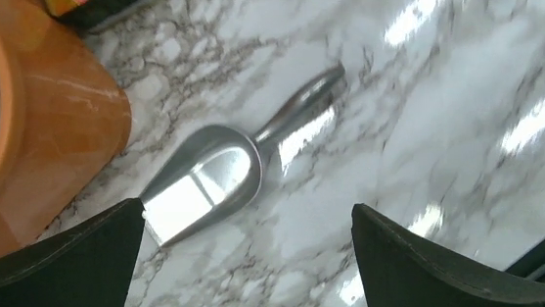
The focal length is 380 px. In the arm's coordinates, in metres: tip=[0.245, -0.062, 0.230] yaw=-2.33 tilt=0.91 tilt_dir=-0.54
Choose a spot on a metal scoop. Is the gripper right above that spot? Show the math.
Metal scoop: pixel (229, 174)
Where the gripper would land: (315, 184)
Offset right in the picture ≈ -0.075 m
Offset up in the picture ≈ 0.010 m
Picture right, in the arm's axes = (cos(yaw), sin(yaw)) = (cos(-2.33), sin(-2.33)) = (-0.688, -0.725)
Picture up, in the arm's axes = (-sin(yaw), cos(yaw)) = (0.725, -0.688)
Move = offset right · picture right + offset up · picture up = -0.075 · (-0.688, -0.725) + 0.010 · (0.725, -0.688) = (0.059, 0.047) m
New position = tip + move = (0.245, -0.062) + (0.059, 0.047) = (0.304, -0.015) m
Length of the move = √(0.059² + 0.047²) = 0.075 m
Lined up (within 0.02 m)? 0.075 ≥ 0.02, so no
